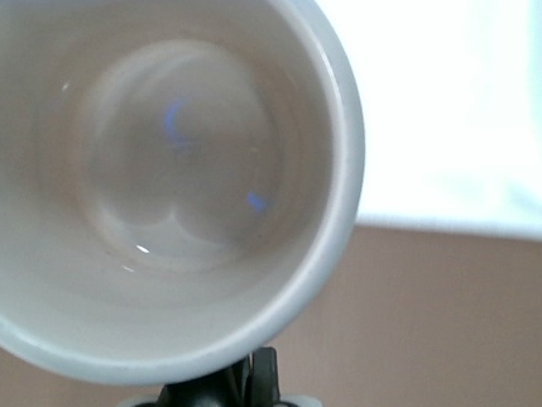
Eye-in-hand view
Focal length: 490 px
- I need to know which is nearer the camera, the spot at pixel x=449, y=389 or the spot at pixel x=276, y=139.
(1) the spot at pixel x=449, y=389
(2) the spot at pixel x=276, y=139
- 2
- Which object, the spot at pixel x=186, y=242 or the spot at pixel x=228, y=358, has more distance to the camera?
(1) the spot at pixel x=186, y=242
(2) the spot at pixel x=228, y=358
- 1
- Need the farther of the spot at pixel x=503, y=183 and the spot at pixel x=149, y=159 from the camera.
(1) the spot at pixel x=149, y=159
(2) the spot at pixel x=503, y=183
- 2
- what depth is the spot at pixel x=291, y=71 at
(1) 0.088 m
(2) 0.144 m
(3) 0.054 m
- 2
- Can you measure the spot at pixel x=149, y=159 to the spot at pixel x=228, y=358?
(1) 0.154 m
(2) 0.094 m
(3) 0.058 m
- 2
